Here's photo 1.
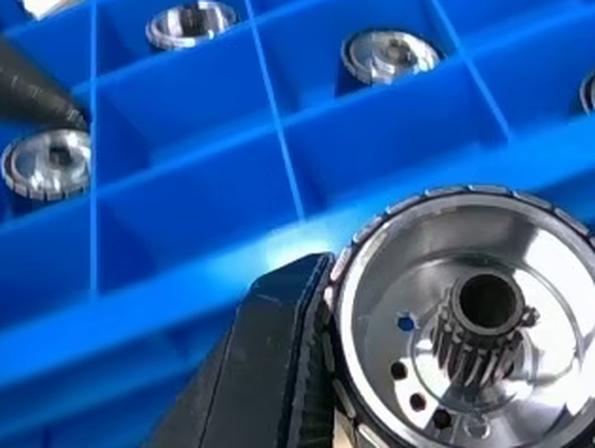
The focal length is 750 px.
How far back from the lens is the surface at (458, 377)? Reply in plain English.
It's 8.2 cm away.
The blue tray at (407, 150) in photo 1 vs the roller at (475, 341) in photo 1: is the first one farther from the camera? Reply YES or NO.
YES
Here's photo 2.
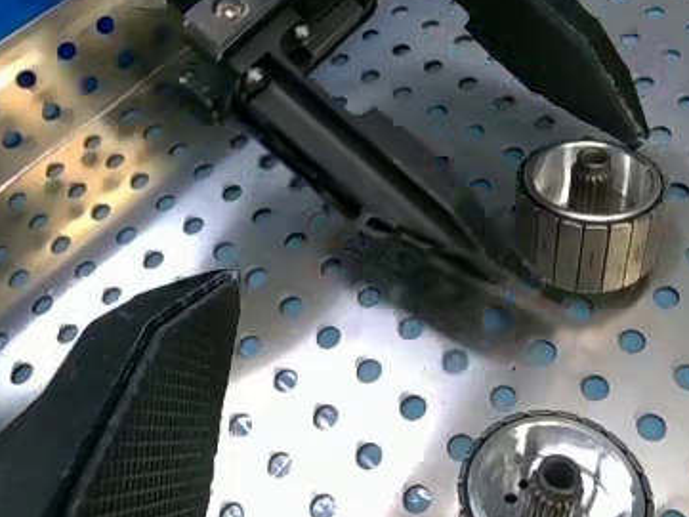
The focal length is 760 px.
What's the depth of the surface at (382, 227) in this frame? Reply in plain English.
The depth is 17.0 cm.
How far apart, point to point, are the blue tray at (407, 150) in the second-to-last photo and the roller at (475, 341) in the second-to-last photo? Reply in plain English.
Close to 14.0 cm.
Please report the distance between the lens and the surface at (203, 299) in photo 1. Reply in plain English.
About 15.6 cm from the camera.
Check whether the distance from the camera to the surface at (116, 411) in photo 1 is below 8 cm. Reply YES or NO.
NO
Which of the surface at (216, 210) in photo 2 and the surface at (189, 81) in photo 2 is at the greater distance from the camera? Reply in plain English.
The surface at (216, 210) in photo 2 is more distant.
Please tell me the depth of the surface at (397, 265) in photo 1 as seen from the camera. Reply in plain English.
9.1 cm from the camera.
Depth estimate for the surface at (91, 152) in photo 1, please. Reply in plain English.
Roughly 21.7 cm.
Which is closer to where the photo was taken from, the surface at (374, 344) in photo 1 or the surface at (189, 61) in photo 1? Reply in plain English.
The surface at (374, 344) in photo 1 is closest.
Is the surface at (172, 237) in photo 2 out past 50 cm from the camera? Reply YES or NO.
NO
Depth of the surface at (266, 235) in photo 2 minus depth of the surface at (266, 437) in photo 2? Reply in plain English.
I'd say 3.6 cm.
